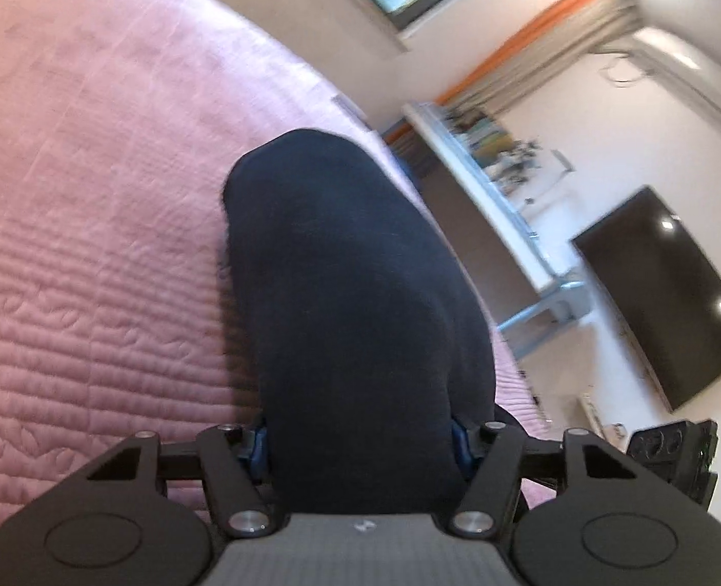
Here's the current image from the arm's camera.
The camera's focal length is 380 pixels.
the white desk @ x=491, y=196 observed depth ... 62 inches
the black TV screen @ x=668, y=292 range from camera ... 56 inches
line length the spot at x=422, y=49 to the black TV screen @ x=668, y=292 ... 71 inches
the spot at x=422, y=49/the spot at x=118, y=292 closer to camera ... the spot at x=118, y=292
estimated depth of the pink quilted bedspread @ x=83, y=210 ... 5 inches
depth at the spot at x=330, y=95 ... 35 inches
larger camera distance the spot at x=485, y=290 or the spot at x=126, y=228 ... the spot at x=485, y=290
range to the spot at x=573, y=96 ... 77 inches
